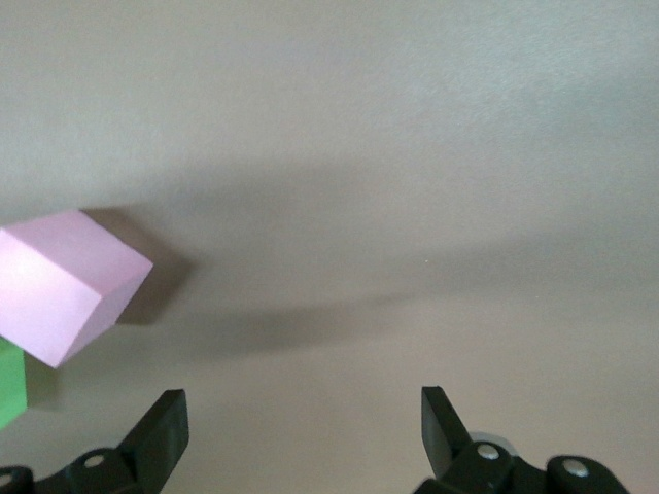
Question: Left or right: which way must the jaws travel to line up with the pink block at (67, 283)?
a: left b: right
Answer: a: left

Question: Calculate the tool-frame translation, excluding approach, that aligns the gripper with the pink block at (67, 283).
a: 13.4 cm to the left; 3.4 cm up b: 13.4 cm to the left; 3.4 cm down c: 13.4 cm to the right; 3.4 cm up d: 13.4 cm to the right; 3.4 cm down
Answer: a: 13.4 cm to the left; 3.4 cm up

